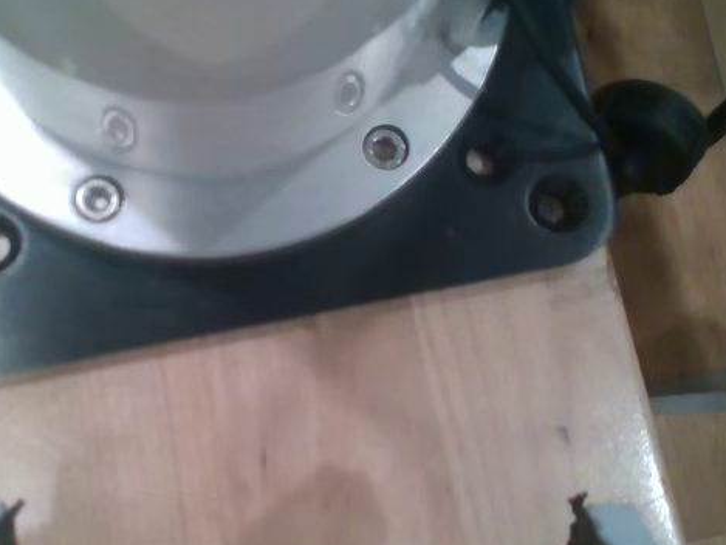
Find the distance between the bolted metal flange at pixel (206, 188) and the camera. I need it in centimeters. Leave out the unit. 17.1
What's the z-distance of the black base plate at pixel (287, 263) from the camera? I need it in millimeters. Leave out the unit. 181
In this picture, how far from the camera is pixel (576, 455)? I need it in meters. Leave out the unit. 0.188
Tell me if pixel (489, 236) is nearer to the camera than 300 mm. Yep
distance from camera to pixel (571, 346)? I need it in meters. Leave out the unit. 0.191
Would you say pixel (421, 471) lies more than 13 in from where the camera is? Nope
